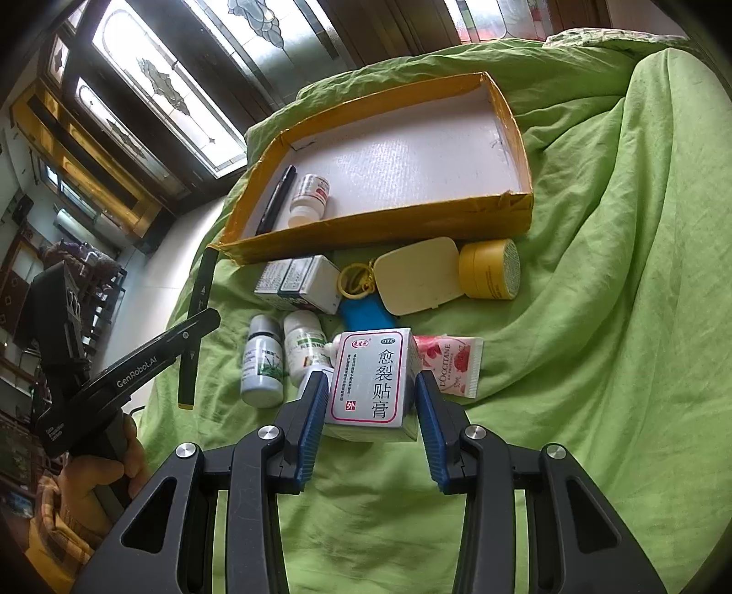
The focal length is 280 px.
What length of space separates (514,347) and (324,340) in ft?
0.440

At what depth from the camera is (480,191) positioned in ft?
0.694

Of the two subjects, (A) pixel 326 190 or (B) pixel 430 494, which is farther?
(A) pixel 326 190

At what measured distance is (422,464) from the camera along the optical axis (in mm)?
148

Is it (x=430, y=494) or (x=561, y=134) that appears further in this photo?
(x=561, y=134)

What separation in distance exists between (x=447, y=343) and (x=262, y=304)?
0.189 m

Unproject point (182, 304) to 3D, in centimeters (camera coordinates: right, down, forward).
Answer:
(-25.1, -0.7, 32.1)

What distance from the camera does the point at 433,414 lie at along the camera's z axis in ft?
0.287

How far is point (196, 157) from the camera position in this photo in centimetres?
145.2

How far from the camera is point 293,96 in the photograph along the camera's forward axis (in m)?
0.996

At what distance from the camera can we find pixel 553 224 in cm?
18.2

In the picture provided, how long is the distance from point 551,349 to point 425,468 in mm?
102

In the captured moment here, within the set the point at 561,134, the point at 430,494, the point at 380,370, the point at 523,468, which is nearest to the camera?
the point at 523,468

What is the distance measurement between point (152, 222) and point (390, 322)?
2923mm

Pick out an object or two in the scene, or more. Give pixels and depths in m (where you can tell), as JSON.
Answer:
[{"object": "bedcover", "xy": [618, 274]}, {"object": "rose-print tube", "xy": [453, 361], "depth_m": 0.164}, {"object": "yellow jar", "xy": [490, 270], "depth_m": 0.161}, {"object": "cream compact", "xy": [419, 274], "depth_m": 0.193}, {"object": "medicine box", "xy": [302, 283], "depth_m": 0.203}]

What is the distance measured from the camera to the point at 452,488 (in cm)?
6.3

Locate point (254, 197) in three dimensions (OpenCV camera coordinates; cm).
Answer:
(-15.2, -14.8, 33.1)

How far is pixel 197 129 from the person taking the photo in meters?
1.226
